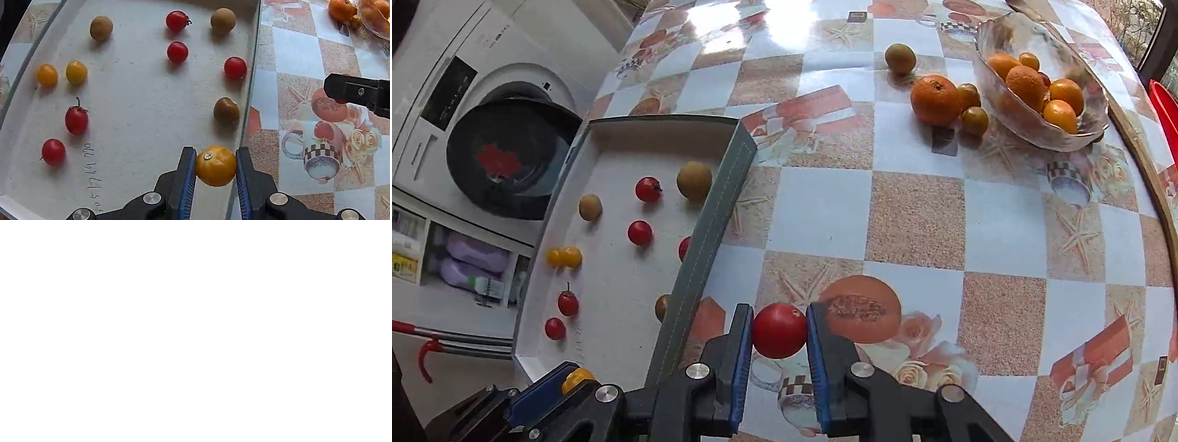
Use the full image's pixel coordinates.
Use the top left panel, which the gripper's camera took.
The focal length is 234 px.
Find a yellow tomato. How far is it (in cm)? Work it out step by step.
Pixel: (215, 165)
Opposite edges: (216, 145), (216, 187)
Span in pixels = 187 − 145 = 42 px
Actual span ≈ 2.2 cm
Depth = focal length × actual span ÷ span in pixels = 234 × 2.2 ÷ 42 = 12.3 cm
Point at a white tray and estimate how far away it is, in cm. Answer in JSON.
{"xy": [24, 138], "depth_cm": 16.5}
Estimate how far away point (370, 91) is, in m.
0.121
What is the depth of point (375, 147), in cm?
23.3
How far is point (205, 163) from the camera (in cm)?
11.2
